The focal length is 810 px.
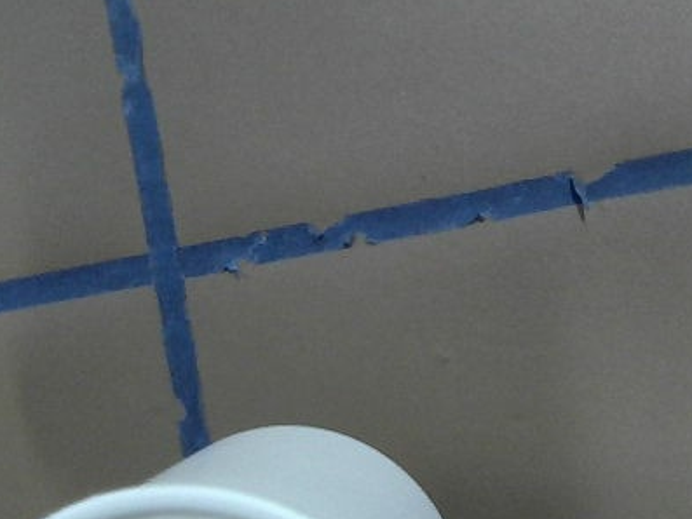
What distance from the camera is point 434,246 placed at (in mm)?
236

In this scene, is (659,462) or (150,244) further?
(150,244)

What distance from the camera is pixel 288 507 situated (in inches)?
6.51

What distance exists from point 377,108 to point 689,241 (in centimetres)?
9.7

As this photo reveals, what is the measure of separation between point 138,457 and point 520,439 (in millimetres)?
117

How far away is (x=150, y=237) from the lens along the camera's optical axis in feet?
0.834

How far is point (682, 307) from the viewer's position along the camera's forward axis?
0.726 ft

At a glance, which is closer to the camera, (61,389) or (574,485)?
(574,485)

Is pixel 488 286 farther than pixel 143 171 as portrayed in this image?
No

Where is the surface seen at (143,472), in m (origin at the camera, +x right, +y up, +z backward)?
(-0.063, -0.066, -0.252)

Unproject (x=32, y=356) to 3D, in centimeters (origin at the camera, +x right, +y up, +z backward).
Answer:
(-10.0, -3.1, -26.1)

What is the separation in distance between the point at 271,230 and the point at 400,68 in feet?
0.203

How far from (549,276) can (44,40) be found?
175 mm

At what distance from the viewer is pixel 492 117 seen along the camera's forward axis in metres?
0.233

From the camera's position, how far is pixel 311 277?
24.3 centimetres

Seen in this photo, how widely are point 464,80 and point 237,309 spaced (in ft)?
0.316

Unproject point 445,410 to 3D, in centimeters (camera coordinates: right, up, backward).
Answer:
(2.9, -4.4, -23.4)

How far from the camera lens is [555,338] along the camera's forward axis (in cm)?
22.8

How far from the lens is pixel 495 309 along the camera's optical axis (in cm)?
23.2

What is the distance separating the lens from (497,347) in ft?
0.760

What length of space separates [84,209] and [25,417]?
0.226 ft
